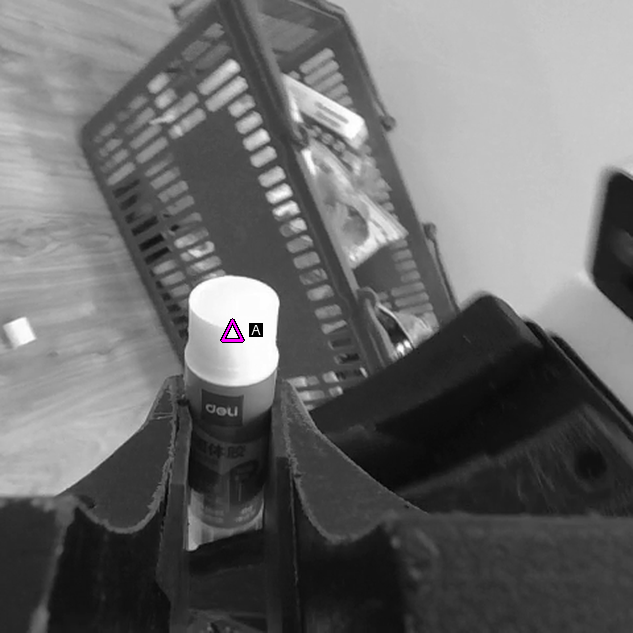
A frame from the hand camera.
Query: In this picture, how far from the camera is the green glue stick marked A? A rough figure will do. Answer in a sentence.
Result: The depth of the green glue stick marked A is 11 cm.
